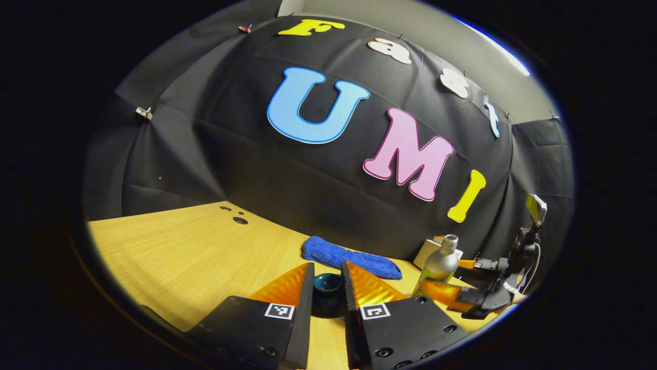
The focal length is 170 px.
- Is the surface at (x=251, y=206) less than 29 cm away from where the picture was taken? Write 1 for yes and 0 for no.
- 0
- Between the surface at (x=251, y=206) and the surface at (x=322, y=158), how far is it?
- Straight line: 33.6 cm.
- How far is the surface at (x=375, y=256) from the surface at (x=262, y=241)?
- Close to 39.1 cm.
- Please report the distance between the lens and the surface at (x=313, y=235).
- About 59.7 cm from the camera.
